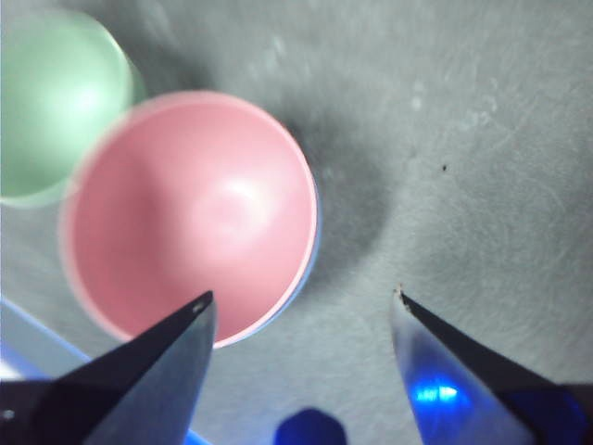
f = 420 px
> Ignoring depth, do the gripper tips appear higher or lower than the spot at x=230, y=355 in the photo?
higher
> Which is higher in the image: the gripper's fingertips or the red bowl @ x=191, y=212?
the red bowl @ x=191, y=212
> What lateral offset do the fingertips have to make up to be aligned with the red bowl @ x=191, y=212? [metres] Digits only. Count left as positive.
+0.084
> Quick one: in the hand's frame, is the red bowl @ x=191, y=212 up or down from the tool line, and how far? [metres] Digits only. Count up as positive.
-0.035
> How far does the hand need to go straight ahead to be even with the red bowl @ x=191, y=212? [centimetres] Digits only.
18.0
